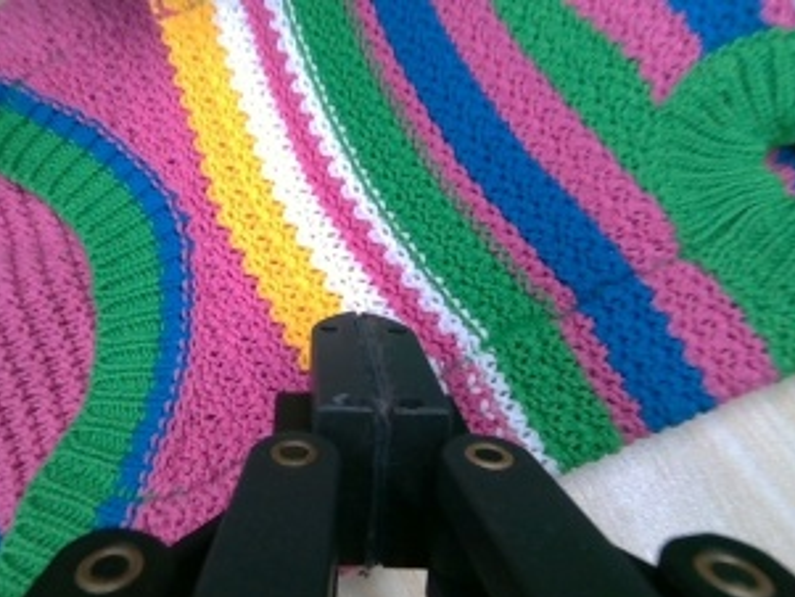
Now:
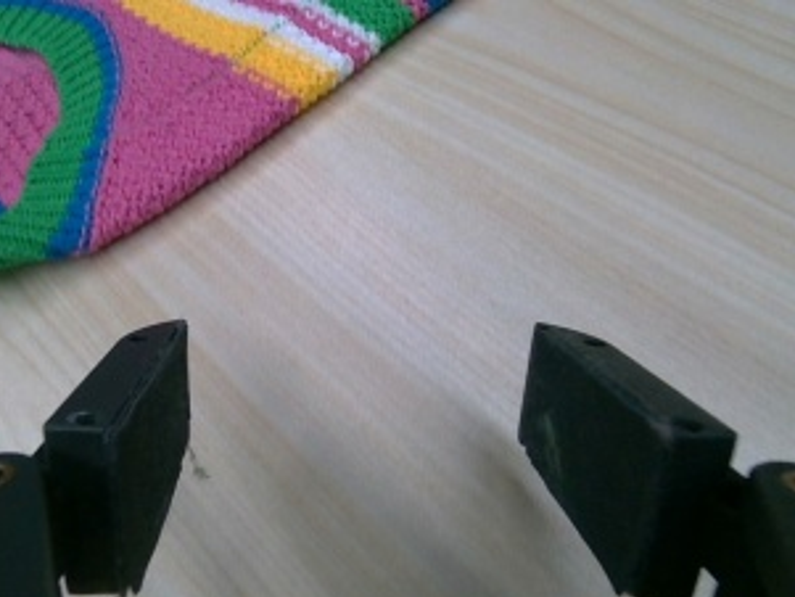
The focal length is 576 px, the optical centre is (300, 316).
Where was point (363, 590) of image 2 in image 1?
out of view
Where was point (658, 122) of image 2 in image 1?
out of view
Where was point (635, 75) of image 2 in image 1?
out of view
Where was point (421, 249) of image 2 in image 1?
out of view
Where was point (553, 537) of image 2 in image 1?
out of view
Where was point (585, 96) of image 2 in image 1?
out of view
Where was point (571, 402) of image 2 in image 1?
on the gripper
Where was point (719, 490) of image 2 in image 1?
on the gripper
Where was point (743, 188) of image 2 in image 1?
out of view
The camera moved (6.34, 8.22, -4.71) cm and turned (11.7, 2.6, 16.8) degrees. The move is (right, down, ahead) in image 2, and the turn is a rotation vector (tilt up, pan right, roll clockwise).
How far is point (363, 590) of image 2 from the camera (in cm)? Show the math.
In image 1: out of view, so can't triangulate
Estimated depth ≈ 10.7 cm
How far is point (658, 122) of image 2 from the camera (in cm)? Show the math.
In image 1: out of view, so can't triangulate
Estimated depth ≈ 14.0 cm
